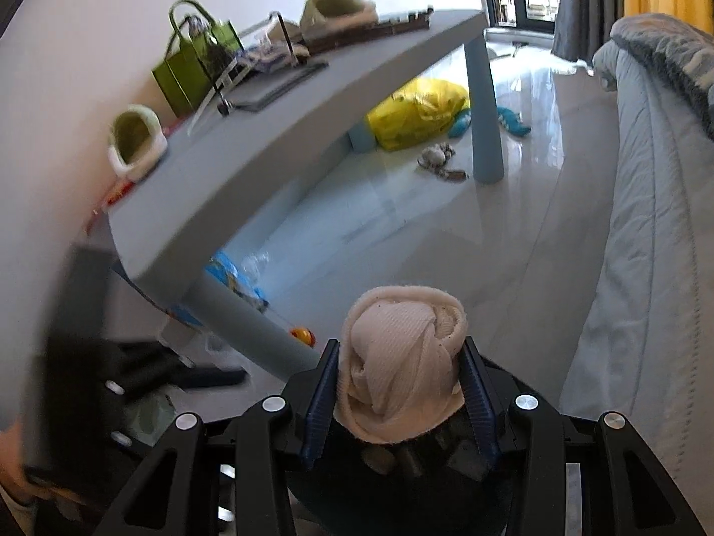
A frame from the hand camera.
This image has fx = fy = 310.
Input: How wide should I open the fingers to get around the rolled cream cloth?
a. 1.9 centimeters
b. 4.1 centimeters
Output: b
Input: Find the depth of the pale blue table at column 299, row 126.
a. 9.0 centimeters
b. 25.5 centimeters
c. 15.2 centimeters
Output: b
Input: What's the 3D distance the yellow bag at column 415, row 111 to the pale blue table?
a. 157.2 centimeters
b. 335.5 centimeters
c. 73.6 centimeters
Output: c
Input: What's the distance to the rolled cream cloth from the camera position?
a. 9.4 centimeters
b. 3.6 centimeters
c. 15.2 centimeters
d. 5.8 centimeters
Output: a
